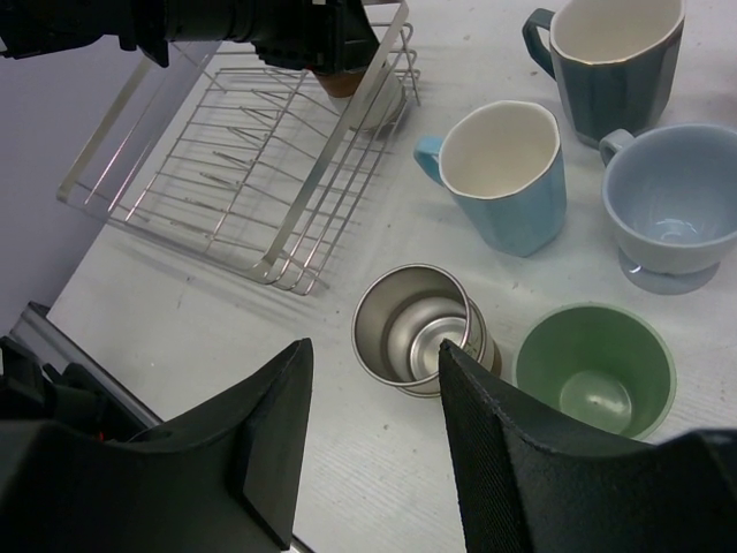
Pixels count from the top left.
Q: Rejecting the object shown higher in the frame, which of the pale green tumbler located at [592, 360] or the pale blue-grey cup located at [498, 160] would be chosen?
A: the pale green tumbler
Q: If you nudge a selection box from the pale blue-grey cup located at [498, 160] to the grey-blue cup located at [669, 192] on this image using arrow keys, do you press right or left?
A: right
Q: Which half of the photo, left or right, would you crop off to get rid of the pale blue-grey cup located at [498, 160]?
A: right
Q: If someone viewed this photo upside down, would the grey-blue cup located at [669, 192] look higher than the pale green tumbler located at [592, 360] to them?
A: no
Q: Suppose the image were accidentally flipped top-to-bottom. On which side of centre would the grey-blue cup located at [669, 192] then be, right or left?
A: right
